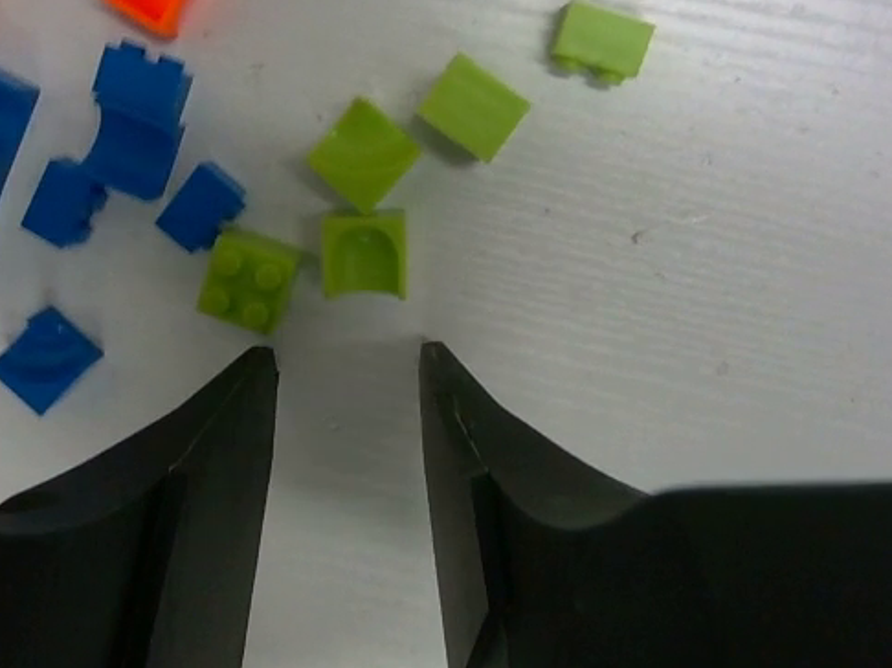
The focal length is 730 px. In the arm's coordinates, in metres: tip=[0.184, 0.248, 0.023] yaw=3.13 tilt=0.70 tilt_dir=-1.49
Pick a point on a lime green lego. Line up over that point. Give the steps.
Lime green lego: pixel (468, 105)
Going straight down, the gripper lands at: (349, 353)
Offset right in the image ~ 0.024 m
Offset up in the image ~ 0.050 m
Image right, in the arm's axes = (cos(yaw), sin(yaw)) = (cos(3.13), sin(3.13)) = (-1.000, 0.012)
Image up, in the arm's axes = (-sin(yaw), cos(yaw)) = (-0.012, -1.000)
Move = offset right * image right + offset up * image up = 0.024 * (-1.000, 0.012) + 0.050 * (-0.012, -1.000) = (-0.025, -0.050) m
Target = tip + move = (0.184, 0.248) + (-0.025, -0.050) = (0.159, 0.198) m
Length of the move = sqrt((-0.025)**2 + (-0.050)**2) = 0.056 m
Lined up to begin with (within 0.02 m)? 0.056 >= 0.02, so no
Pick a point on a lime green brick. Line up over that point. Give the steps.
Lime green brick: pixel (252, 268)
Going straight down, the gripper lands at: (349, 353)
Offset right in the image ~ -0.016 m
Offset up in the image ~ 0.021 m
Image right, in the arm's axes = (cos(yaw), sin(yaw)) = (cos(3.13), sin(3.13)) = (-1.000, 0.012)
Image up, in the arm's axes = (-sin(yaw), cos(yaw)) = (-0.012, -1.000)
Move = offset right * image right + offset up * image up = -0.016 * (-1.000, 0.012) + 0.021 * (-0.012, -1.000) = (0.016, -0.021) m
Target = tip + move = (0.184, 0.248) + (0.016, -0.021) = (0.200, 0.227) m
Length of the move = sqrt(0.016**2 + (-0.021)**2) = 0.026 m
Lined up to begin with (within 0.02 m)? 0.026 >= 0.02, so no
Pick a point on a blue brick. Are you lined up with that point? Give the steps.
Blue brick: pixel (211, 197)
Going straight down, the gripper lands at: (349, 353)
Offset right in the image ~ -0.025 m
Offset up in the image ~ 0.035 m
Image right, in the arm's axes = (cos(yaw), sin(yaw)) = (cos(3.13), sin(3.13)) = (-1.000, 0.012)
Image up, in the arm's axes = (-sin(yaw), cos(yaw)) = (-0.012, -1.000)
Move = offset right * image right + offset up * image up = -0.025 * (-1.000, 0.012) + 0.035 * (-0.012, -1.000) = (0.025, -0.035) m
Target = tip + move = (0.184, 0.248) + (0.025, -0.035) = (0.209, 0.213) m
Length of the move = sqrt(0.025**2 + (-0.035)**2) = 0.043 m
Lined up (within 0.02 m)? 0.043 >= 0.02, so no
